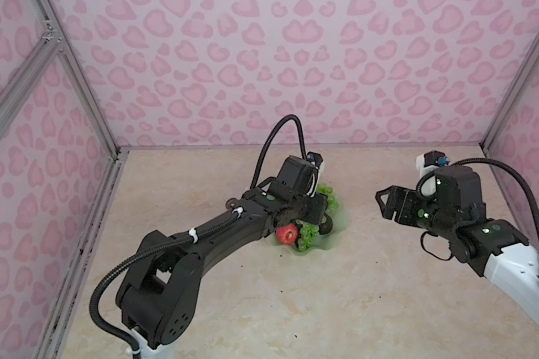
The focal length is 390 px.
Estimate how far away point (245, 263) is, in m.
0.980
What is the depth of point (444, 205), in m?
0.639
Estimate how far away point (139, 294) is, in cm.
52.4
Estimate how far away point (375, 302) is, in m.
0.915
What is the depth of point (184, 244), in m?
0.533
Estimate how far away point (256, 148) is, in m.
1.233
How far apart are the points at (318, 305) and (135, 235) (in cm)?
51.0
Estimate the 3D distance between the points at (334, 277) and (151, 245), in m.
0.549
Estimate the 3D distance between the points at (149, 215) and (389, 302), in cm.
66.1
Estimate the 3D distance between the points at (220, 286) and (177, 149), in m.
0.492
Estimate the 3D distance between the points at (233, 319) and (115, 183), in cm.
57.2
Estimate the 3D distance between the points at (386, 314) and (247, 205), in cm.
46.5
